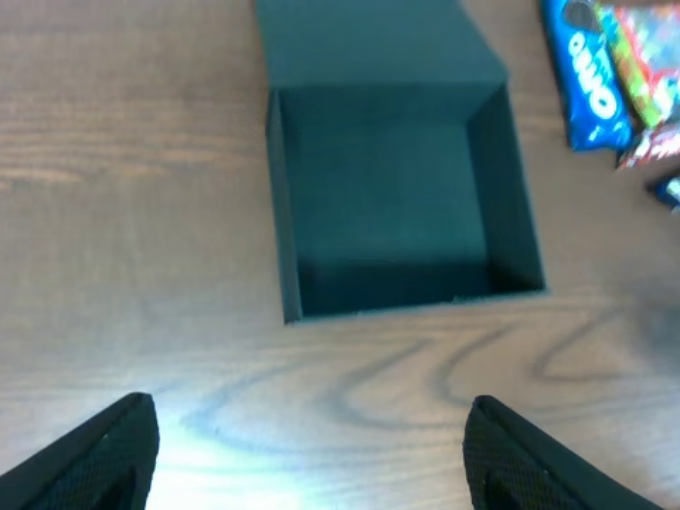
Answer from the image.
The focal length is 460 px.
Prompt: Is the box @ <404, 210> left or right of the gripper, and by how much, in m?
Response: right 0.091

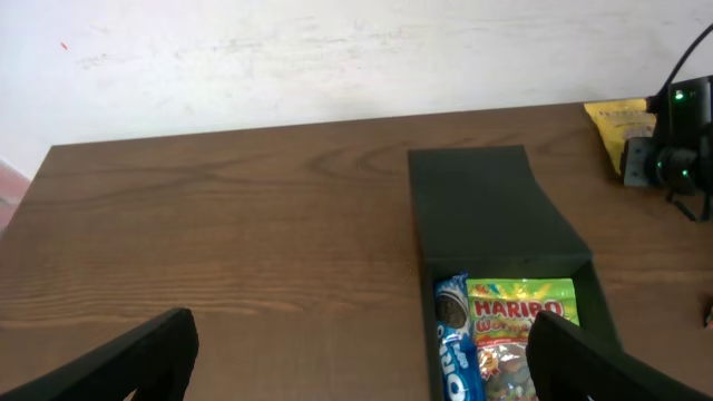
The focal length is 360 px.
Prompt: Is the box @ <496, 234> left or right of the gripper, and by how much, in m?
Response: right 0.180

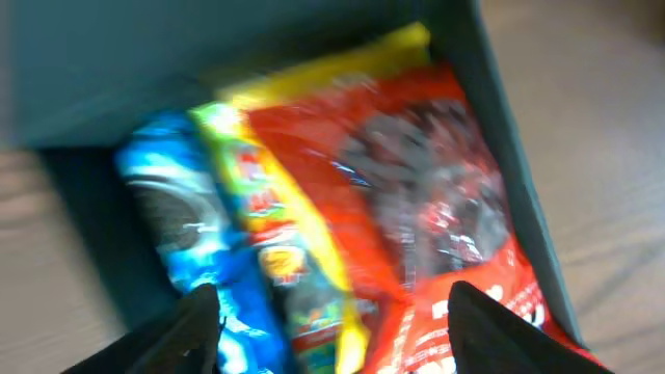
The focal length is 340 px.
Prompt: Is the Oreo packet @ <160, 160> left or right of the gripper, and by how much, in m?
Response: left 0.085

